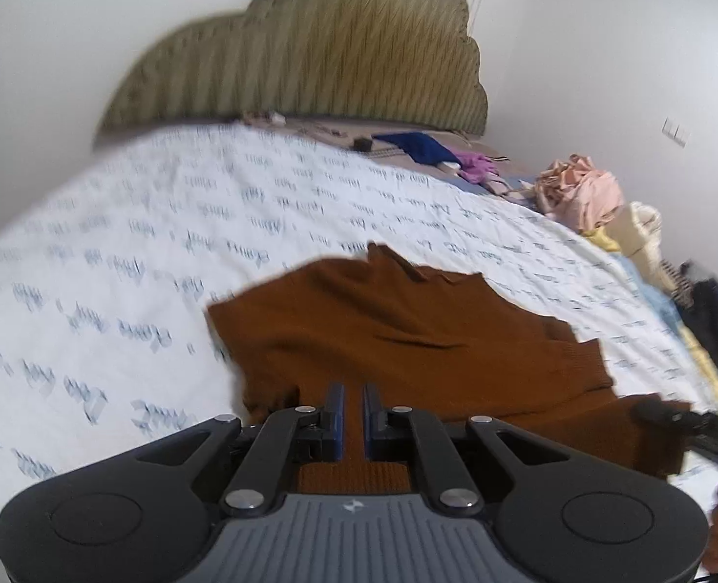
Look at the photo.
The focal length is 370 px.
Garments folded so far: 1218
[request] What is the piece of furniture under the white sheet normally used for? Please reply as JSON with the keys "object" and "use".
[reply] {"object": "bed", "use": "sleeping or resting"}
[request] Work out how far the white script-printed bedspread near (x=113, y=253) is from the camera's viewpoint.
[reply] Approx. 11.6 in
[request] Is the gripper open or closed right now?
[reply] Open, with a narrow gap.
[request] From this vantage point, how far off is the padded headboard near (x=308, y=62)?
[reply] Approx. 40.3 in
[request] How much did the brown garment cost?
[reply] Can't tell from the photo.
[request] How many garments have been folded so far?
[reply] So far, 1218 garments have been folded.
